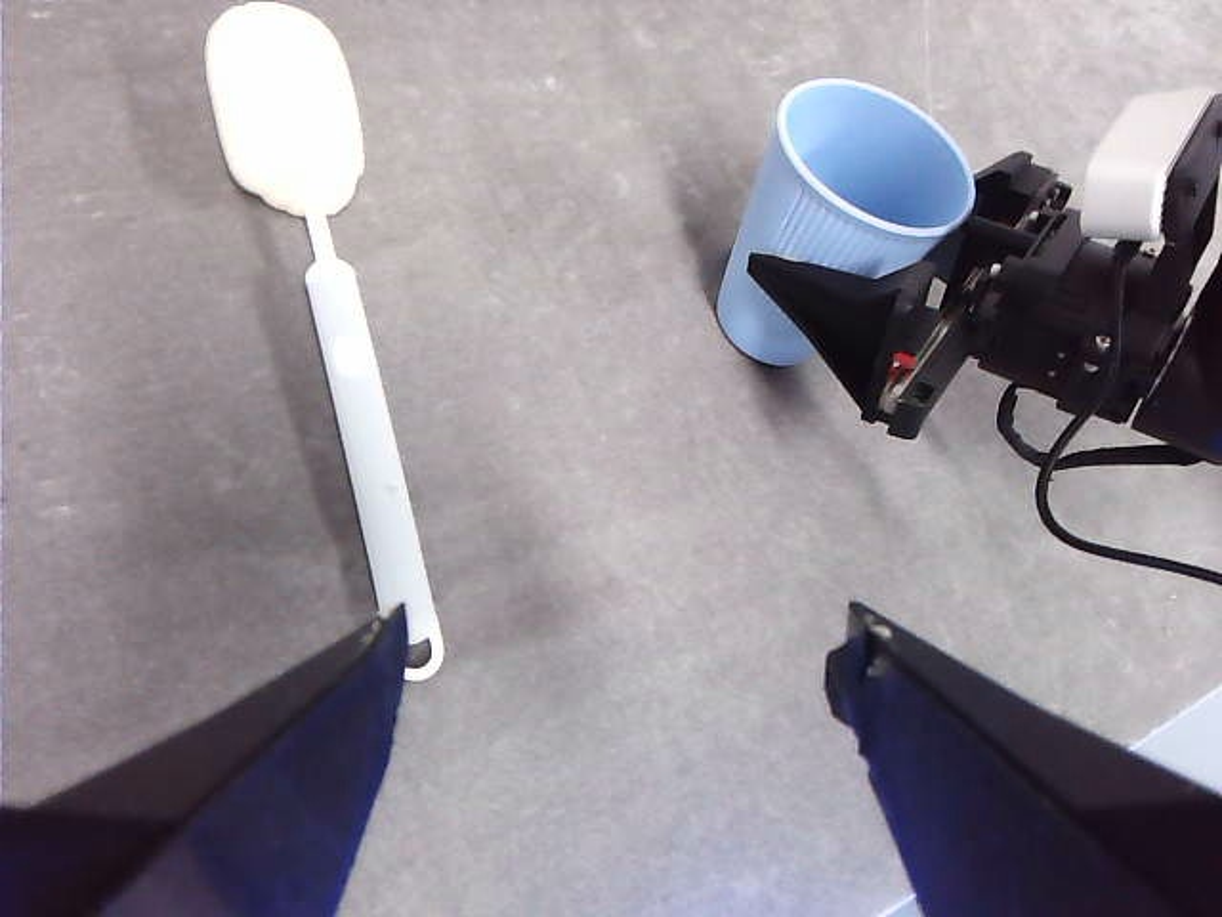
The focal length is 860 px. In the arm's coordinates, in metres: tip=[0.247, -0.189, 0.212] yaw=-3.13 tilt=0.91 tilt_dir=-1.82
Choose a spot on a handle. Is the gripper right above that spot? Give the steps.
Handle: at (358, 396)
Where the gripper would land: (436, 830)
Error right in the picture ≈ -0.048 m
Error up in the picture ≈ 0.146 m
Picture right, in the arm's axes = (cos(yaw), sin(yaw)) = (cos(-3.13), sin(-3.13)) = (-1.000, -0.012)
Picture up, in the arm's axes = (-sin(yaw), cos(yaw)) = (0.012, -1.000)
Move = error right × picture right + error up × picture up = -0.048 × (-1.000, -0.012) + 0.146 × (0.012, -1.000) = (0.050, -0.145) m
New position = tip + move = (0.247, -0.189) + (0.050, -0.145) = (0.297, -0.334) m
Distance to move = √(0.050² + (-0.145)²) = 0.153 m
Lined up (within 0.02 m)? 0.153 ≥ 0.02, so no
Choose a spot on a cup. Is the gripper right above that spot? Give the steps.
Cup: at (863, 182)
Where the gripper would land: (436, 830)
Error right in the picture ≈ 0.148 m
Error up in the picture ≈ 0.261 m
Picture right, in the arm's axes = (cos(yaw), sin(yaw)) = (cos(-3.13), sin(-3.13)) = (-1.000, -0.012)
Picture up, in the arm's axes = (-sin(yaw), cos(yaw)) = (0.012, -1.000)
Move = error right × picture right + error up × picture up = 0.148 × (-1.000, -0.012) + 0.261 × (0.012, -1.000) = (-0.145, -0.263) m
New position = tip + move = (0.247, -0.189) + (-0.145, -0.263) = (0.102, -0.452) m
Distance to move = √((-0.145)² + (-0.263)²) = 0.300 m
Lined up (within 0.02 m)? 0.300 ≥ 0.02, so no
